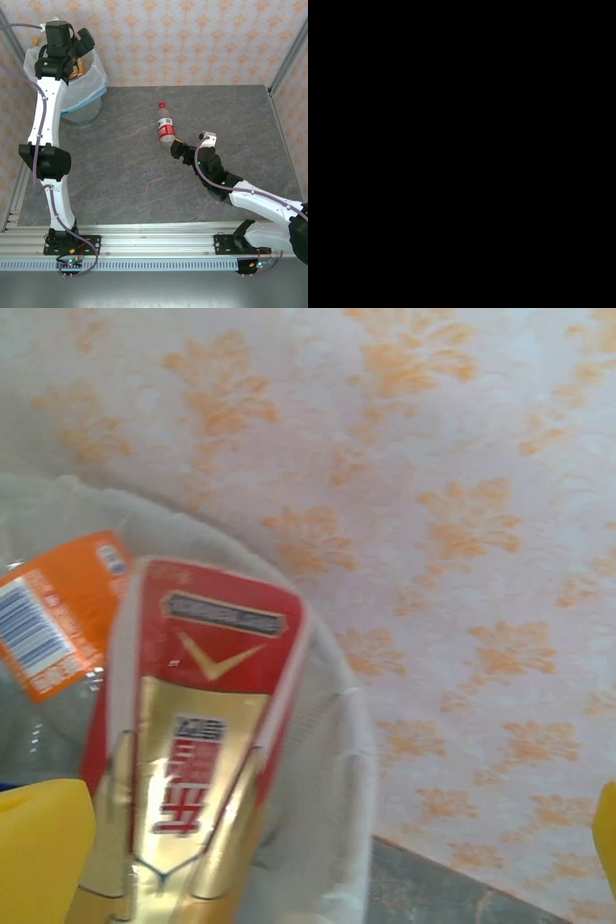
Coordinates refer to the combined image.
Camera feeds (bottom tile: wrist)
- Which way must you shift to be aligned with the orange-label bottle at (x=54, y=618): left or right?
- Hmm, left.
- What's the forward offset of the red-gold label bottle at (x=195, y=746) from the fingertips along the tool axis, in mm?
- Approx. 48 mm.
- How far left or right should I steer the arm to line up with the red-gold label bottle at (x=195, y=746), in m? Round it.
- That's 0.04 m left.
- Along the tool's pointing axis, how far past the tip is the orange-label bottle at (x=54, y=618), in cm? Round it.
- The orange-label bottle at (x=54, y=618) is 10 cm ahead.
